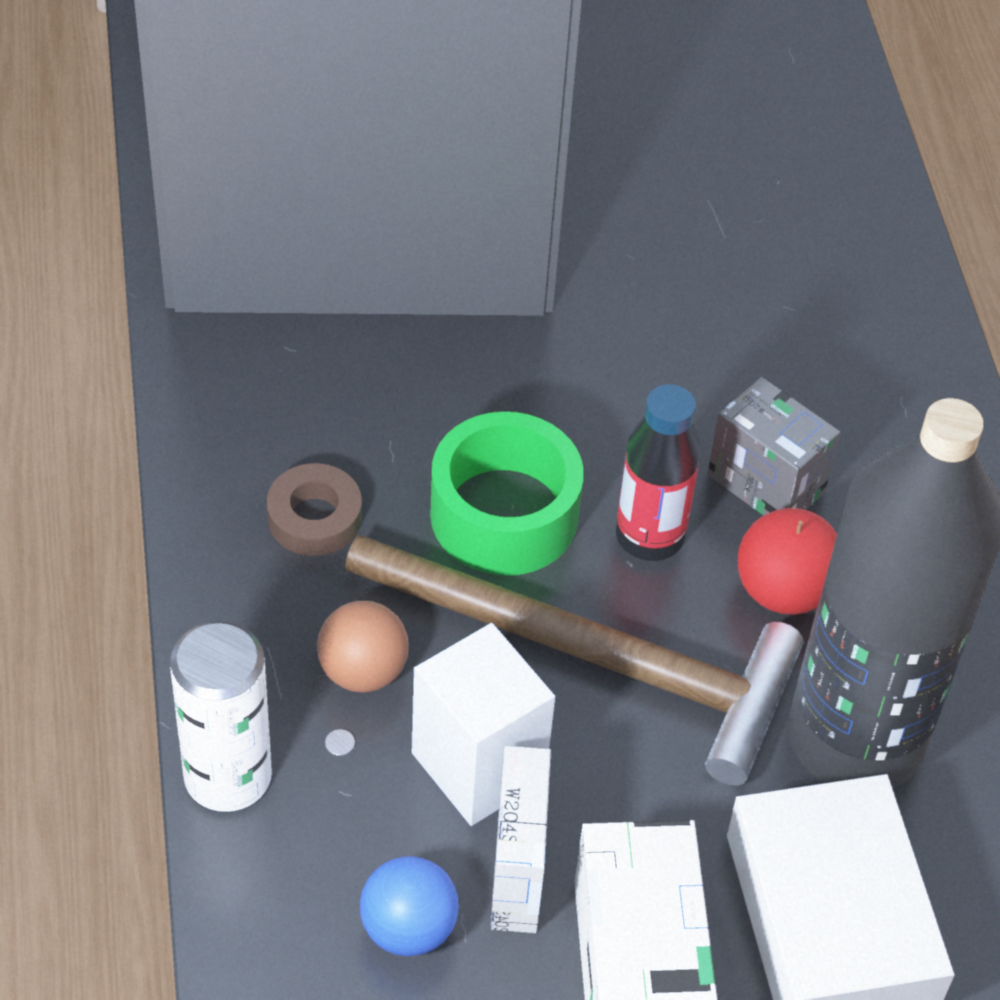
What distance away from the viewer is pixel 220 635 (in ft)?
4.452

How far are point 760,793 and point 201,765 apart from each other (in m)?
0.330

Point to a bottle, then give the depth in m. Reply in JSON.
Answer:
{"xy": [897, 603], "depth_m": 1.308}

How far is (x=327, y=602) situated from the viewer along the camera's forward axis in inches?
60.48

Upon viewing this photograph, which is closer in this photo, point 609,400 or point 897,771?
point 897,771

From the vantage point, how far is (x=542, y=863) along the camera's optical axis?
4.387 feet

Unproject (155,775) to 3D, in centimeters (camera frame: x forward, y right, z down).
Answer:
(250.2, -36.2, 28.9)

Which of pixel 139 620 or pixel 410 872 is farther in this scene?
pixel 139 620

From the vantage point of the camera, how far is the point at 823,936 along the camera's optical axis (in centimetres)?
135.4

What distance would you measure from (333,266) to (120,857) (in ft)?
3.260

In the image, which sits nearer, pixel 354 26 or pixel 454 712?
pixel 454 712

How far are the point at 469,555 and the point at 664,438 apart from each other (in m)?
0.159

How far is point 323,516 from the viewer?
157.8 centimetres

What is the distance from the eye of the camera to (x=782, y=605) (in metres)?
1.515

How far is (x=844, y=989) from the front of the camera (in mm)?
1334

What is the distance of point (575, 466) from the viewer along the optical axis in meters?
1.551

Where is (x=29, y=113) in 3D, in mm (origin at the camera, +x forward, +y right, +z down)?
(3086, -610, -501)

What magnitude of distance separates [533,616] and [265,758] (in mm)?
200
